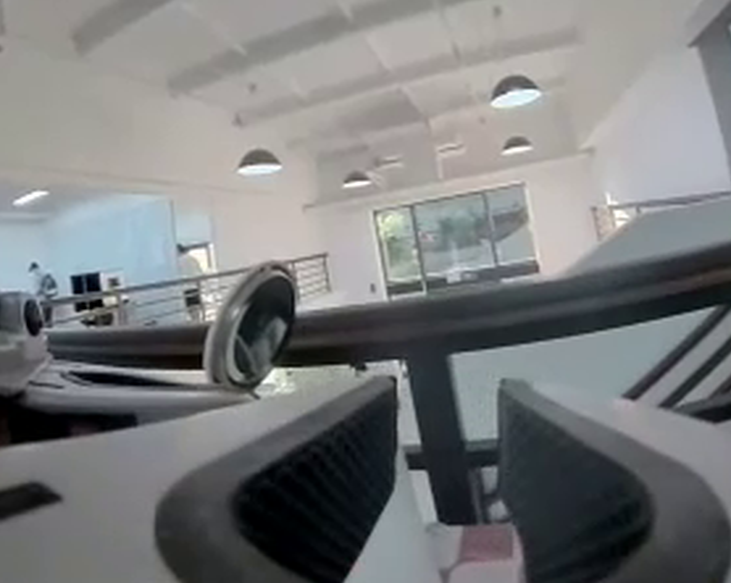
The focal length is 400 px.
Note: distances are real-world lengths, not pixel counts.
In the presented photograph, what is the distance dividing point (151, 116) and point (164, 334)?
16.934ft

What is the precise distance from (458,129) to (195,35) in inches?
150.87

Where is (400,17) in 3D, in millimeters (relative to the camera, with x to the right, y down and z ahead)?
(279, -2914, 3583)

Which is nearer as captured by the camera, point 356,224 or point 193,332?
point 193,332

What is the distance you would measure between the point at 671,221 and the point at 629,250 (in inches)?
10.40

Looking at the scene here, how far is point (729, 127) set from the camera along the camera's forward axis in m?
1.936

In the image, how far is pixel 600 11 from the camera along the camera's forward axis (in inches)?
119.22

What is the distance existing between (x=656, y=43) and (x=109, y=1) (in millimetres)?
5009

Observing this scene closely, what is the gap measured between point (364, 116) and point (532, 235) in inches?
126.54

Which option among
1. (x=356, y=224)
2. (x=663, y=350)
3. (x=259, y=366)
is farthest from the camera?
(x=356, y=224)

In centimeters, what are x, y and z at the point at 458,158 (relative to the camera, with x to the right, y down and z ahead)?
(138.0, -198.3, 561.5)

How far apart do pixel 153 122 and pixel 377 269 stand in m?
3.875

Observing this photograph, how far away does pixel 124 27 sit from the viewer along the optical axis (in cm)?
319.2

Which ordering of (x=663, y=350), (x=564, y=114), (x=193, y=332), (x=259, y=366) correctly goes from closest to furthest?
(x=259, y=366) → (x=193, y=332) → (x=663, y=350) → (x=564, y=114)

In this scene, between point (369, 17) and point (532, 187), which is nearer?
point (369, 17)

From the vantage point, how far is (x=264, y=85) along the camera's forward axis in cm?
504.7

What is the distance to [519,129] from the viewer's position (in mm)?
5249

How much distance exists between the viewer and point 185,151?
509.2 cm

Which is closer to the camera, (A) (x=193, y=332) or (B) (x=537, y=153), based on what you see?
(A) (x=193, y=332)

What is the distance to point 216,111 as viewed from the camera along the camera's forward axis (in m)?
5.371

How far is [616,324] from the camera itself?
0.440 meters

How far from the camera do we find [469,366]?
1.992 meters

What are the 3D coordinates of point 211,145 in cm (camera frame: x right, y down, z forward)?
(-225.6, -197.1, 537.5)
